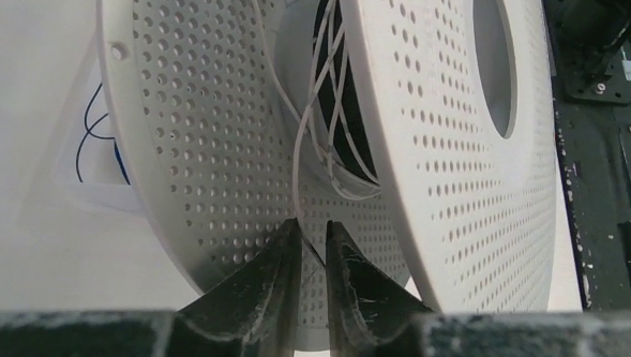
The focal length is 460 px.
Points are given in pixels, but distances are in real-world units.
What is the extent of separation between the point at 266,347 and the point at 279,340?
0.018 meters

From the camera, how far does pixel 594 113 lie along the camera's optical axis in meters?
0.480

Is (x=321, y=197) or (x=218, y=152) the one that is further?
(x=321, y=197)

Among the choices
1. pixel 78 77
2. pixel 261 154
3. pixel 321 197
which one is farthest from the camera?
pixel 78 77

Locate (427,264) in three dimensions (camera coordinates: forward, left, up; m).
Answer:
(0.085, -0.021, -0.016)

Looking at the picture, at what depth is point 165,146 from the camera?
0.118 meters

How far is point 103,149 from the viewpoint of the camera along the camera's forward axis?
439 millimetres

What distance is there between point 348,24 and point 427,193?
3.5 centimetres

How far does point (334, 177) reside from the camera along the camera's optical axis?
6.28 inches

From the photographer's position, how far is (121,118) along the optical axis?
0.109 m

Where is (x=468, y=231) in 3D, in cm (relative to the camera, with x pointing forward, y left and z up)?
(10.7, -3.5, -1.2)

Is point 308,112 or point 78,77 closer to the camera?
point 308,112

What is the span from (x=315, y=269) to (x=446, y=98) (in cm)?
7.8

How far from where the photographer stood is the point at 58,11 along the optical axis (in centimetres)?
52.5

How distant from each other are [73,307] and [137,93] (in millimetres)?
324

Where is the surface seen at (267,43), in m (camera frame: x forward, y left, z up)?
(0.151, 0.016, 0.045)

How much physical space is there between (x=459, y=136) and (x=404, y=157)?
32 mm

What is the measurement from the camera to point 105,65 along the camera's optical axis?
107mm

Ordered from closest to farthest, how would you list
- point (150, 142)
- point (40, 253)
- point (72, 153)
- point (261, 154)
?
point (150, 142), point (261, 154), point (40, 253), point (72, 153)

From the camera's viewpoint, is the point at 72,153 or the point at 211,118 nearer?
the point at 211,118

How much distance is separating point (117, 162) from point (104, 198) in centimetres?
3.8

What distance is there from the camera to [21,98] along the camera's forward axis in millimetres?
466

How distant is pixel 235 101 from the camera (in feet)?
0.454
